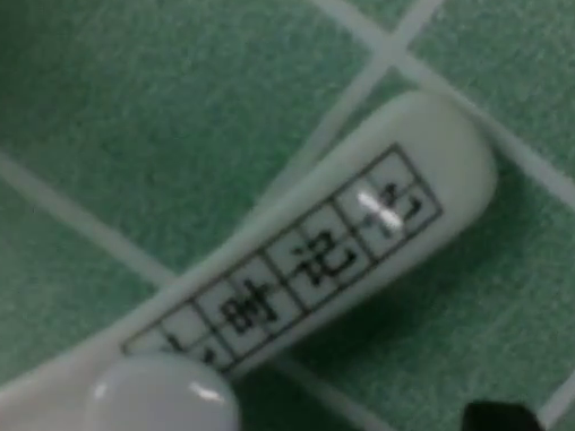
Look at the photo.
The surface at (161,407) lies at roughly 0.112 meters from the camera.
The z-distance from the camera to the surface at (95,235) is 0.125 meters.
Measured in 3D, the distance from the surface at (183,347) to the surface at (109,84) is 0.032 meters.
The surface at (214,215) and the surface at (147,48) are 0.022 meters apart.
